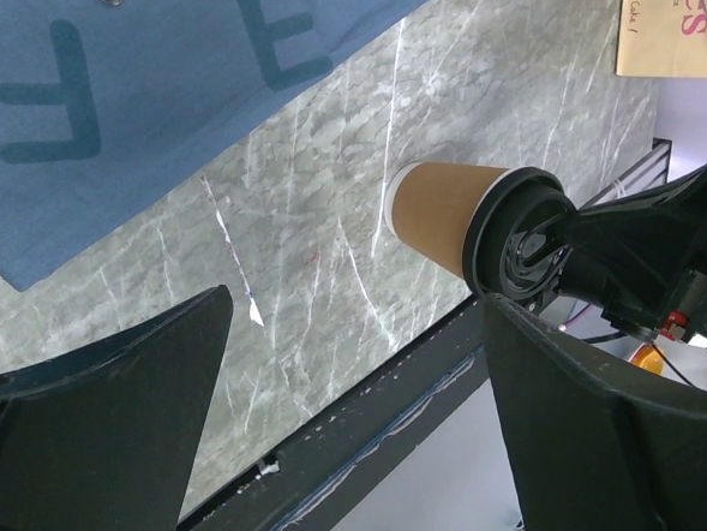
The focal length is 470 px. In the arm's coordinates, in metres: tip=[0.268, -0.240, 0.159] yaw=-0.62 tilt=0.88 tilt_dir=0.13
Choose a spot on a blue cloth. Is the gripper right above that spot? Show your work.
Blue cloth: pixel (117, 101)
Spot straight below the gripper: (185, 210)
Gap right in the picture ≈ -0.028 m
Gap up in the picture ≈ 0.056 m
Picture right, in the arm's axes = (cos(yaw), sin(yaw)) = (cos(-0.62), sin(-0.62)) = (0.814, -0.581)
Picture up, in the arm's axes = (-sin(yaw), cos(yaw)) = (0.581, 0.814)
Move = gap right × picture right + gap up × picture up = -0.028 × (0.814, -0.581) + 0.056 × (0.581, 0.814) = (0.010, 0.062) m
Target = tip + move = (0.268, -0.240) + (0.010, 0.062) = (0.278, -0.178) m
Length of the move = √(0.010² + 0.062²) = 0.063 m
Lined up (within 0.02 m)? 0.063 ≥ 0.02, so no
